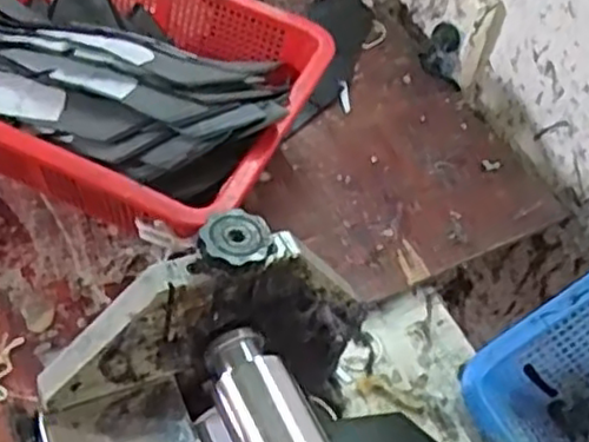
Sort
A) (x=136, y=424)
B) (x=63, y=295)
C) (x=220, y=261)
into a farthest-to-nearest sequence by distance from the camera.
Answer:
1. (x=63, y=295)
2. (x=136, y=424)
3. (x=220, y=261)

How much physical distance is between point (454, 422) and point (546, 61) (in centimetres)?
41.0

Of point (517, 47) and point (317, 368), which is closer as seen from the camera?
point (317, 368)

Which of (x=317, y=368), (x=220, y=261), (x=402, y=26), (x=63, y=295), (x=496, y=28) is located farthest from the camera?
(x=402, y=26)

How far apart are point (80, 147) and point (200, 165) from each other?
0.107 metres

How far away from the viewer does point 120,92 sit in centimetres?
67.0

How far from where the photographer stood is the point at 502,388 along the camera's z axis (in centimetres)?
71.0

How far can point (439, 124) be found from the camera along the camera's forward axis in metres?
0.914

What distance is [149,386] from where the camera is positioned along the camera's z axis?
0.499 m

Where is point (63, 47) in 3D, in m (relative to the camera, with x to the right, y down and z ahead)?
(-0.215, -0.161, 0.703)

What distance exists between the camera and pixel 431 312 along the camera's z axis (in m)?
0.767

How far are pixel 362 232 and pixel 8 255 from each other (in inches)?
13.73

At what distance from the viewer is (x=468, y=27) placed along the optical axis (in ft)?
2.936

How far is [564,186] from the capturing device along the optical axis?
0.884m

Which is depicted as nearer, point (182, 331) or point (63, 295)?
point (182, 331)

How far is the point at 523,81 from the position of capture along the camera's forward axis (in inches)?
35.23

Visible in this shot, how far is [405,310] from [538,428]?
0.159 m

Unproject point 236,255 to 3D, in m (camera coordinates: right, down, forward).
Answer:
(-0.033, 0.019, 0.436)

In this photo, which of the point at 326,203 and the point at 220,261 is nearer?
the point at 220,261

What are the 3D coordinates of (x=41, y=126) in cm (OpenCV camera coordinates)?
(-22.3, -8.3, 66.9)

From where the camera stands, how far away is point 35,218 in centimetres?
73.3

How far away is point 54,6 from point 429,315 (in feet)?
1.699

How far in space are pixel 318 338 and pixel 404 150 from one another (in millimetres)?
372
